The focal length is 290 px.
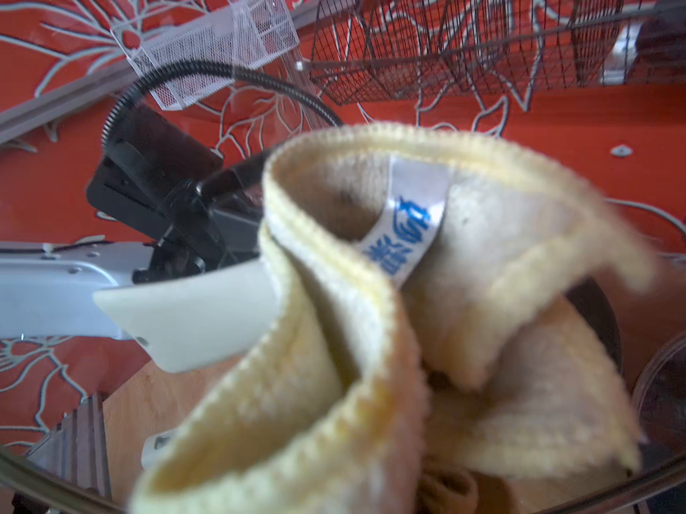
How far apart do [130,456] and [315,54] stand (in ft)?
2.546

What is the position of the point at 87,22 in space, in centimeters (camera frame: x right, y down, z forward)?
(-40.8, -35.2, 47.6)

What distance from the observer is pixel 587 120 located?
0.356 metres

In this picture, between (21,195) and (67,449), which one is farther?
(67,449)

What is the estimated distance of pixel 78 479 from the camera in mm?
495

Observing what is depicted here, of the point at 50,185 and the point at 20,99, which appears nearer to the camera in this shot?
the point at 20,99

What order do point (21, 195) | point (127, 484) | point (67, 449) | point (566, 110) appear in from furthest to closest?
point (67, 449)
point (21, 195)
point (127, 484)
point (566, 110)

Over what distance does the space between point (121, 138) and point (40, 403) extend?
0.676 m

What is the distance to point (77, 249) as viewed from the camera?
0.725 feet

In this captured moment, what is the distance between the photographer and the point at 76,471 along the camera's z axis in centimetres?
50.6

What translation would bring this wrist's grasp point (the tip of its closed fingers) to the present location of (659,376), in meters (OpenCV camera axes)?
(0.261, 0.046, 0.134)

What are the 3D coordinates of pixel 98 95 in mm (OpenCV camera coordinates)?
(-403, -250, 494)

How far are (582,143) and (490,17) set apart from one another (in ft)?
0.664

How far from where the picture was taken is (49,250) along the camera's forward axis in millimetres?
215

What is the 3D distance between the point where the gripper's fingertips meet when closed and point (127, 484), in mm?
550

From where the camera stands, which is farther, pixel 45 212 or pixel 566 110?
pixel 45 212

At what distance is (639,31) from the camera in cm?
20.4

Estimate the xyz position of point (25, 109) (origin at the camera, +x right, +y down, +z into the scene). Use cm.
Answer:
(-47.5, -20.7, 45.4)

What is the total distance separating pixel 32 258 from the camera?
0.206m

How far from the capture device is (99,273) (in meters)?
0.215

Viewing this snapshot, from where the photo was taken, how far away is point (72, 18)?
46.6cm

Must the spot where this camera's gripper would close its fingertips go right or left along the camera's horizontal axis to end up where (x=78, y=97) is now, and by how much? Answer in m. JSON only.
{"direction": "left", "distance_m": 0.429}

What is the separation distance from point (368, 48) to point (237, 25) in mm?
223

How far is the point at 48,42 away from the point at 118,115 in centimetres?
45.7

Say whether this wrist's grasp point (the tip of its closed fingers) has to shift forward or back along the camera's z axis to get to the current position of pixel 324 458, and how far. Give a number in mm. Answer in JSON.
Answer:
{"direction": "back", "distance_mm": 47}

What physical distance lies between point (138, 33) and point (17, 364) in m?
0.590

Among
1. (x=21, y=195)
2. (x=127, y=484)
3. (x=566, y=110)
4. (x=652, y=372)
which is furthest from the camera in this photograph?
(x=21, y=195)
